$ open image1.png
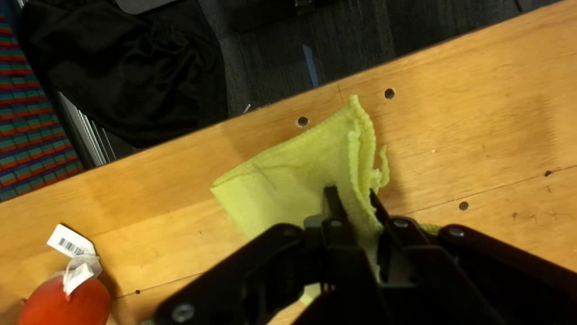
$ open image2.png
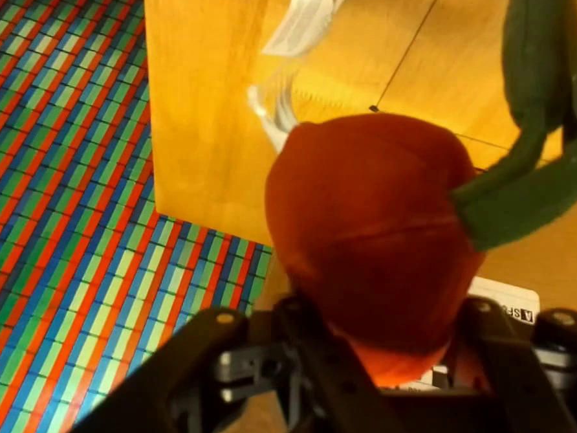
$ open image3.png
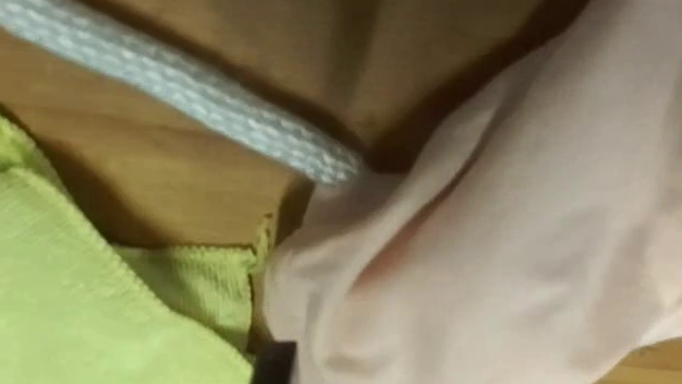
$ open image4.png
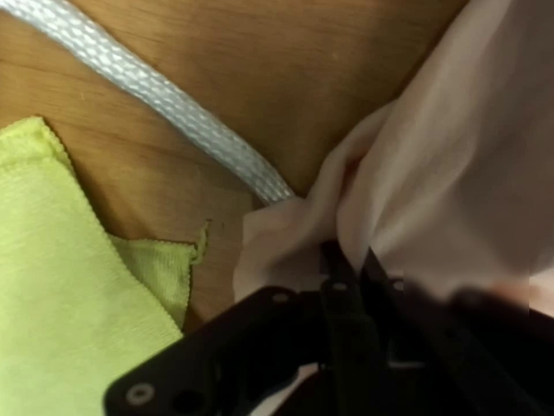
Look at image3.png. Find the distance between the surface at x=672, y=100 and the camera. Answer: 189 mm.
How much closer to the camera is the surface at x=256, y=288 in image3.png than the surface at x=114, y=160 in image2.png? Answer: 543 mm.
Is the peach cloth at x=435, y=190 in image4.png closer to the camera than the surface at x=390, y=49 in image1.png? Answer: Yep.
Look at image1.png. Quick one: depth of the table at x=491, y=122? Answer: 294 mm.
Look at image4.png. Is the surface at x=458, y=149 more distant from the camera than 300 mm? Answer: Nope.
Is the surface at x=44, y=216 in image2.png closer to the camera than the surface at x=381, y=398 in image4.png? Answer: Nope.
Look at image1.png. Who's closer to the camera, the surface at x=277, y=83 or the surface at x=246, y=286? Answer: The surface at x=246, y=286.
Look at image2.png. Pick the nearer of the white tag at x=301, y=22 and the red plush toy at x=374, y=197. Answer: The red plush toy.
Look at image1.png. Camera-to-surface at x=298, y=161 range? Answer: 190 mm.
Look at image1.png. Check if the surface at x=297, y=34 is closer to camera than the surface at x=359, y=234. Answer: Nope.
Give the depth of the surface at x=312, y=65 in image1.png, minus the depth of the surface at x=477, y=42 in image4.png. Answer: 984 mm.
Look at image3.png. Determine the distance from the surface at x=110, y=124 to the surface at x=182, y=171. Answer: 23 mm.
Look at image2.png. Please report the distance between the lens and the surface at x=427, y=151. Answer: 132 mm.
